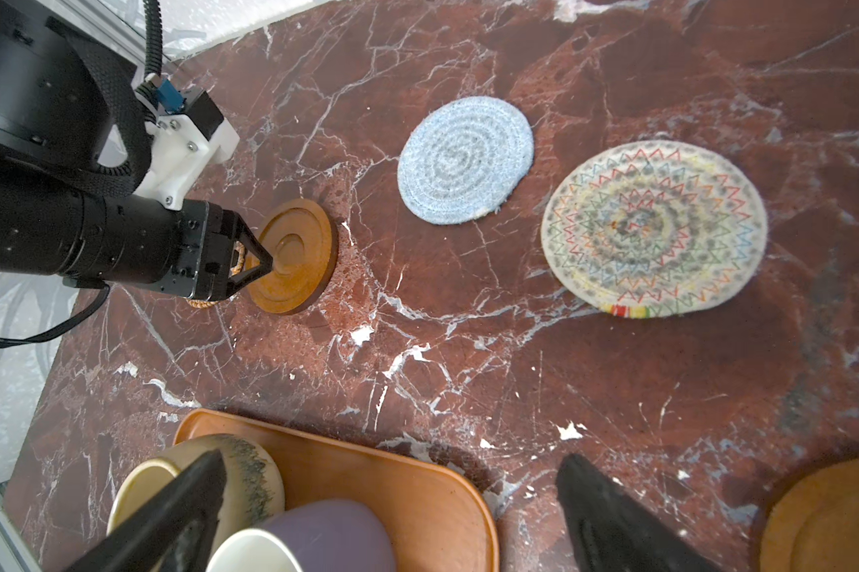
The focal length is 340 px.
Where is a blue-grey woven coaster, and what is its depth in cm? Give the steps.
Location: (466, 157)
Edges: (420, 216), (507, 103)
Size in the image = √((507 - 420)² + (216 - 103)²) = 143 px
Actual size ≈ 10.7 cm
Distance from the camera = focal length × actual size / size in the image = 340 × 10.7 / 143 = 25.4 cm
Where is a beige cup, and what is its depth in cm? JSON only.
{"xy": [254, 498], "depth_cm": 22.4}
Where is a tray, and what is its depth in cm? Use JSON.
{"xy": [430, 508], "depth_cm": 21.8}
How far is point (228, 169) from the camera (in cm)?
43.0
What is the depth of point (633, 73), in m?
0.230
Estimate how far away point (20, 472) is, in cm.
48.7
